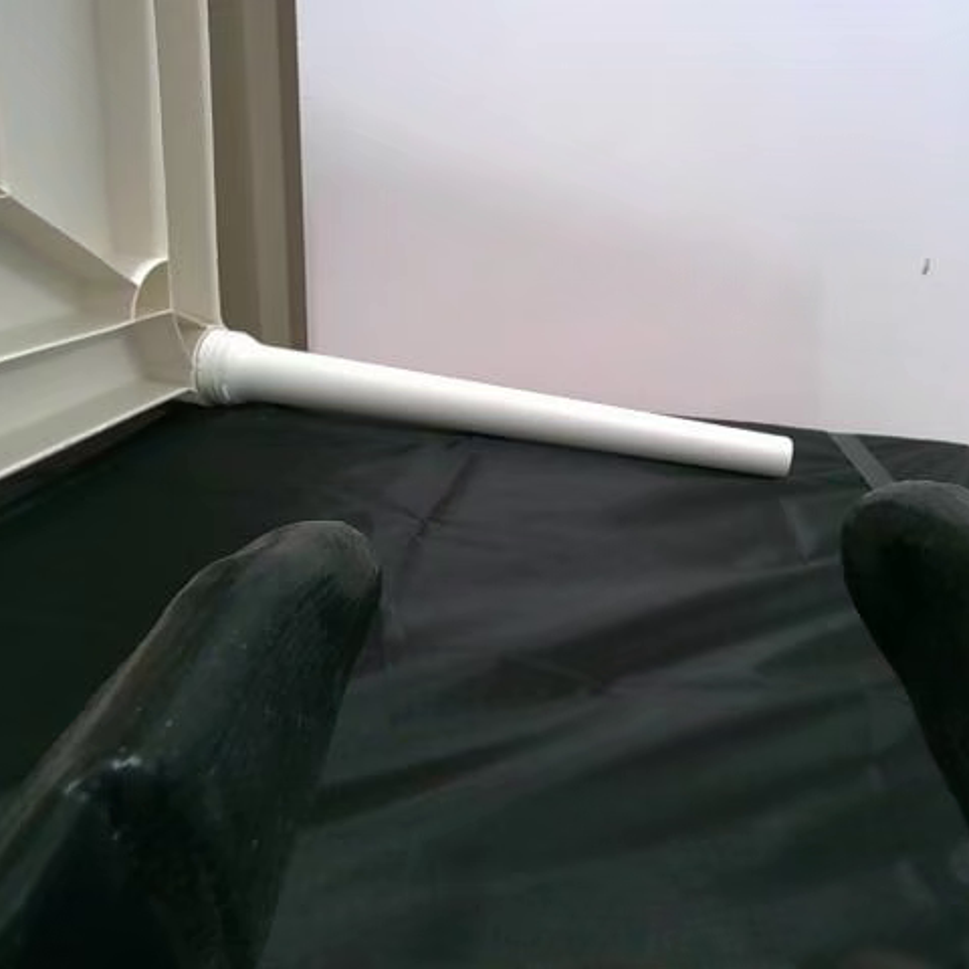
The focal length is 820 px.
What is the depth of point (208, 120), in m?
0.51
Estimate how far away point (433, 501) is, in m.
0.44
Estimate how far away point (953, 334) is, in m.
0.71
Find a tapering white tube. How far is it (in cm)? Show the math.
Pixel: (239, 372)
Endpoints: (195, 361), (786, 474)
Size in pixels = sqrt((786 - 195)^2 + (474 - 361)^2) = 602 px
Actual size ≈ 39.0 cm
Distance = focal length * actual size / size in pixels = 820 * 39.0 / 602 = 53.1 cm
